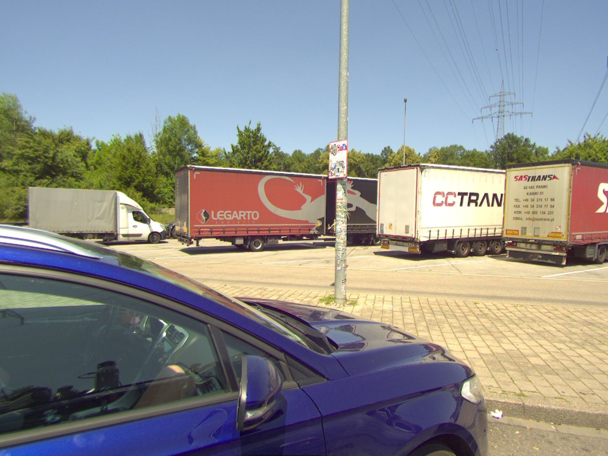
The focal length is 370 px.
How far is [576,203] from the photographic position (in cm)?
1491

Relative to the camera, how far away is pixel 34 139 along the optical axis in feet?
119

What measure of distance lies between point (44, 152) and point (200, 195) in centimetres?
2701

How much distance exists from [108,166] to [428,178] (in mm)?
34266

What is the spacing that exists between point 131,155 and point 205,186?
2305cm

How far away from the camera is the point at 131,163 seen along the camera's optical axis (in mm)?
36689

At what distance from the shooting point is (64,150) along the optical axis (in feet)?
127

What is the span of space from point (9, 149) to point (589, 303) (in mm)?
45247

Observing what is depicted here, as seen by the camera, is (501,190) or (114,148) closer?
(501,190)

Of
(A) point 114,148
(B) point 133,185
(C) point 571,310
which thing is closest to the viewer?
(C) point 571,310

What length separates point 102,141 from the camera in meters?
44.0

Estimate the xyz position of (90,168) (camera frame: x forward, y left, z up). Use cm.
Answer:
(4237, 2463, 656)

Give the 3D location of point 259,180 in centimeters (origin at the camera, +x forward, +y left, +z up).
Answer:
(1900, 229, 233)

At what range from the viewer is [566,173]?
14.7m

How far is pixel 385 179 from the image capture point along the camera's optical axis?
17490 millimetres

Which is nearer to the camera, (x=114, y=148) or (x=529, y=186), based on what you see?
(x=529, y=186)

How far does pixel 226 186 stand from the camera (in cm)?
1804

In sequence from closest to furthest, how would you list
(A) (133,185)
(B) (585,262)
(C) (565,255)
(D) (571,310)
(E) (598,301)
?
(D) (571,310), (E) (598,301), (B) (585,262), (C) (565,255), (A) (133,185)

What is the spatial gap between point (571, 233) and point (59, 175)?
40.5m

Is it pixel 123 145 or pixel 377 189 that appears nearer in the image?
pixel 377 189

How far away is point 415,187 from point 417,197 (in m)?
0.42

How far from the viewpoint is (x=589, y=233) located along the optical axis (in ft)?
51.4

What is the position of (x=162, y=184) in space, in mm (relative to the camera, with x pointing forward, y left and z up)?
(40949, 15710, 4576)
